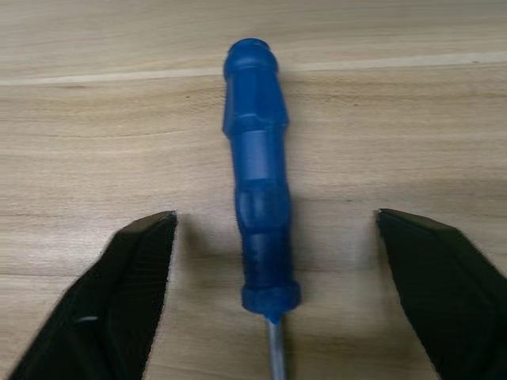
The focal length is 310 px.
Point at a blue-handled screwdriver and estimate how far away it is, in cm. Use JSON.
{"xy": [260, 230], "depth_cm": 9.6}
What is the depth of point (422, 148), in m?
0.109
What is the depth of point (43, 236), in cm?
11.9
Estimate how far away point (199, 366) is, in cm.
10.4
